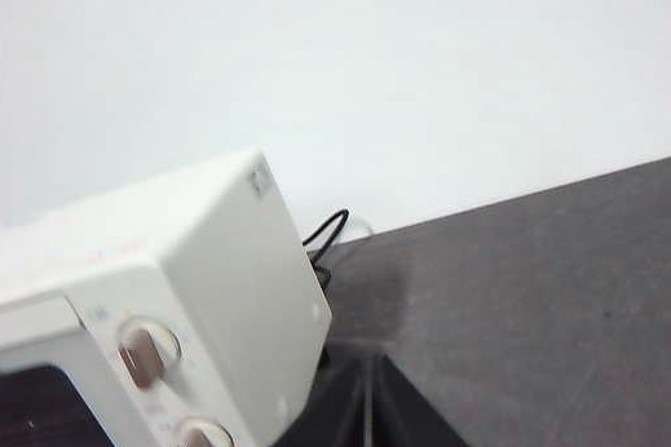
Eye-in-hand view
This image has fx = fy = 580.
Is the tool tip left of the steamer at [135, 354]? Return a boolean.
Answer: False
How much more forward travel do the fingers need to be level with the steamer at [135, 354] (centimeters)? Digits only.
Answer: 17.2
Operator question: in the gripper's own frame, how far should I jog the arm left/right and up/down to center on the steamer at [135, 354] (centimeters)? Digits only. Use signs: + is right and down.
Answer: -12.6, 10.6
